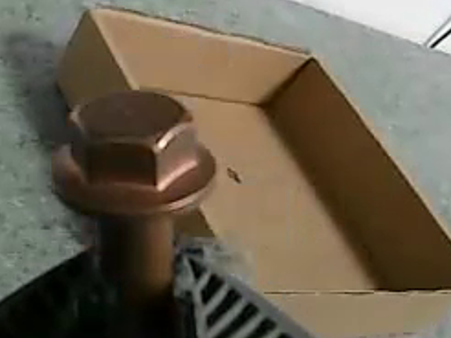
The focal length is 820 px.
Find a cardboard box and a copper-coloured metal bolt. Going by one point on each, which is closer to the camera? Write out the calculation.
Cardboard box: pixel (332, 230), depth ≈ 40.0 cm
Copper-coloured metal bolt: pixel (132, 166), depth ≈ 10.3 cm
Comparison: 10.3 < 40.0
Answer: copper-coloured metal bolt
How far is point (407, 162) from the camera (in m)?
0.506
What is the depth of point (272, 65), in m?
0.429
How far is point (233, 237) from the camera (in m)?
0.354
